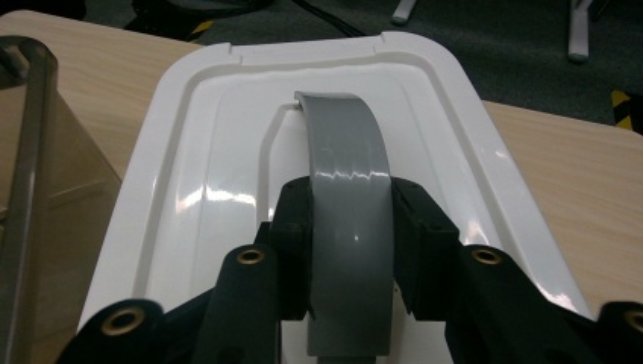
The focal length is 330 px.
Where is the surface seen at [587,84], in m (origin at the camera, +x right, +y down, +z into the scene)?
(1.028, -0.380, 1.254)

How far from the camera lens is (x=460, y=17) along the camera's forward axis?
1.523 metres

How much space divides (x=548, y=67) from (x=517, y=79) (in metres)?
0.157

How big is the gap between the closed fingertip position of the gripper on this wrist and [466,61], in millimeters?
1460

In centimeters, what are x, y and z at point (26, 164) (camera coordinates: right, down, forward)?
(-13.3, -0.8, 14.8)

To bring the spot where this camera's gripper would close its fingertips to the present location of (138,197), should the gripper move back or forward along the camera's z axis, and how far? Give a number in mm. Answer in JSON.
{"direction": "forward", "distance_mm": 24}

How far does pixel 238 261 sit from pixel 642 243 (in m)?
0.327

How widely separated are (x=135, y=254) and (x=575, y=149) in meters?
0.365

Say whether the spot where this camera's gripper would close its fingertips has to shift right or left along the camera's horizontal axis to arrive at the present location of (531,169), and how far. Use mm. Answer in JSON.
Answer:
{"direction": "right", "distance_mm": 182}

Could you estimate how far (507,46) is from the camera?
4.581 ft

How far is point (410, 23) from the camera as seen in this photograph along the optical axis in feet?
4.930

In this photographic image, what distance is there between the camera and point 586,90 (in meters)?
1.234

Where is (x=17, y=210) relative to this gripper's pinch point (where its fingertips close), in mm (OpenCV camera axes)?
(-135, 3, 23)

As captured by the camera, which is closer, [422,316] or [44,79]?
[422,316]

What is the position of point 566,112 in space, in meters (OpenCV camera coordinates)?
(0.888, -0.253, 1.177)

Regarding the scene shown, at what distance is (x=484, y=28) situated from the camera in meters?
1.473

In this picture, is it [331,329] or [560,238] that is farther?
[560,238]

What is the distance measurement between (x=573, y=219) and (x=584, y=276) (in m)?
0.049

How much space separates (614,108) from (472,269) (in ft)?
5.086

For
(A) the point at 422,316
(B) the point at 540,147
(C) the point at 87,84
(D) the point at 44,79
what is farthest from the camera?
(C) the point at 87,84

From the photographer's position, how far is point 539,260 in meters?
0.106

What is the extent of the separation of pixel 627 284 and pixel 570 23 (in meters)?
1.669

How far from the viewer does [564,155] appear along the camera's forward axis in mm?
304

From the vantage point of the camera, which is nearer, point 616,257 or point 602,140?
point 616,257

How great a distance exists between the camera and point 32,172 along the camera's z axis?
14.6cm

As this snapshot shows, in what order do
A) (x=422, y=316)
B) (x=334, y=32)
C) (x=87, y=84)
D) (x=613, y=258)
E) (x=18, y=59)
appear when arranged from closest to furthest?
(x=422, y=316)
(x=18, y=59)
(x=613, y=258)
(x=87, y=84)
(x=334, y=32)

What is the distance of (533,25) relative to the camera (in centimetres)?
147.3
